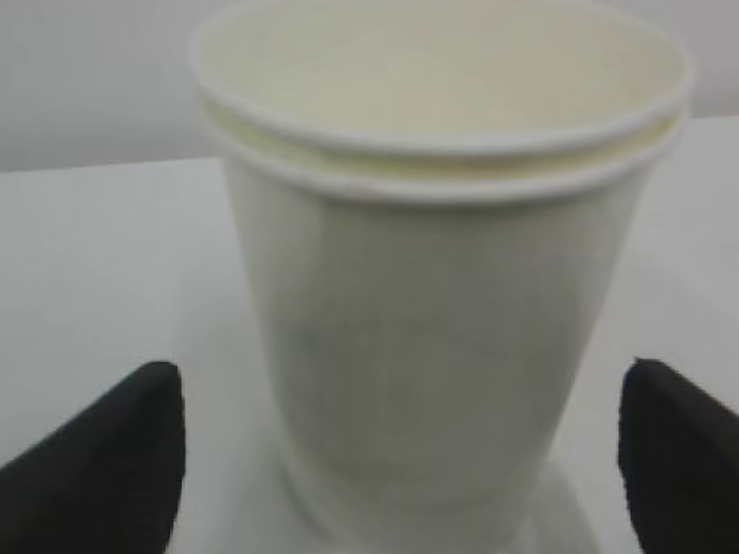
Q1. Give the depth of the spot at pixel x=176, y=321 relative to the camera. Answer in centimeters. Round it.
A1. about 17 centimeters

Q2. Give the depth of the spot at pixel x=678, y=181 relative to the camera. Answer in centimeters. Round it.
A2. about 23 centimeters

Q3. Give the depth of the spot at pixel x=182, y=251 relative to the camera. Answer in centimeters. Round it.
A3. about 19 centimeters

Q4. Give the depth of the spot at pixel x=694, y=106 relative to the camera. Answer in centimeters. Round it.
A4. about 30 centimeters

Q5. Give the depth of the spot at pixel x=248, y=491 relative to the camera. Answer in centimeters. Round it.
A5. about 13 centimeters

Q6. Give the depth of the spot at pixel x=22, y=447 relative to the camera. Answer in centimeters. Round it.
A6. about 14 centimeters

